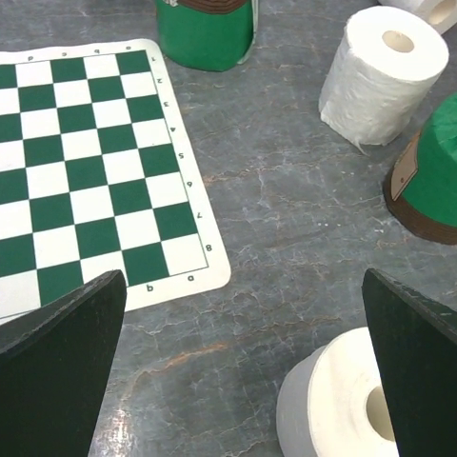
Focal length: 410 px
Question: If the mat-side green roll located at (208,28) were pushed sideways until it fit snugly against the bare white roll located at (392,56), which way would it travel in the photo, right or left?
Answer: Right

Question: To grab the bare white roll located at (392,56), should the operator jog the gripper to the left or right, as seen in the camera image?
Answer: Right

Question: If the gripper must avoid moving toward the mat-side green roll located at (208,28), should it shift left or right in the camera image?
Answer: Right

